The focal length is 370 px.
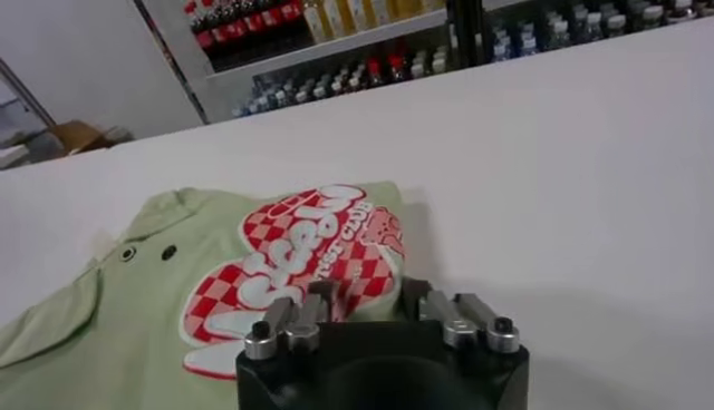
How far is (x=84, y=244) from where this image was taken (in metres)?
0.43

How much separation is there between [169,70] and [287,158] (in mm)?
2107

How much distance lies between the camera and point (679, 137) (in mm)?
264

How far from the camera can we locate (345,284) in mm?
212

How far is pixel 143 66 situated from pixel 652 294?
8.396 feet

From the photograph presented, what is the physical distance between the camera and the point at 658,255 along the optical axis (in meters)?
0.20

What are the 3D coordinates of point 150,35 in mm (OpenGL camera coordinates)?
(-1153, 953, -2002)

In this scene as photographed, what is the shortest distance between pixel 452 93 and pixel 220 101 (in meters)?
1.43

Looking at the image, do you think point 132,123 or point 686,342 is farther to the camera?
point 132,123

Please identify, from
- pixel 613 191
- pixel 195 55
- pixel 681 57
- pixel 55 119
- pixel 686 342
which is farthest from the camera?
pixel 55 119

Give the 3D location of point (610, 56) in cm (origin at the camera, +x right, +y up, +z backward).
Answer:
(26.1, 16.0, -38.3)

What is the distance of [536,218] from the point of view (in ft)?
0.81

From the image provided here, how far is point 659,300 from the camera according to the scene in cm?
18.3

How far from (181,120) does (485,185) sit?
2447 millimetres

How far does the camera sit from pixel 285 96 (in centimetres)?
141.5

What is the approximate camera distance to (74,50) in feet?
7.08

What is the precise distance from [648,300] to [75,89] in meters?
3.04

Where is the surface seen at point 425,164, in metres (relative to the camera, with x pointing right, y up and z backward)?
(0.059, 0.041, -0.338)

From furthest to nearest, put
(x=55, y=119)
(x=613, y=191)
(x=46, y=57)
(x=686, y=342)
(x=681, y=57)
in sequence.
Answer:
(x=55, y=119), (x=46, y=57), (x=681, y=57), (x=613, y=191), (x=686, y=342)

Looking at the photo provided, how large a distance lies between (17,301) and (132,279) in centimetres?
17.1

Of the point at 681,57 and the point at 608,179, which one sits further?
the point at 681,57

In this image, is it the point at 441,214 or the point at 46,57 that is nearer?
the point at 441,214

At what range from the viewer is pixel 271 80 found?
158.7cm
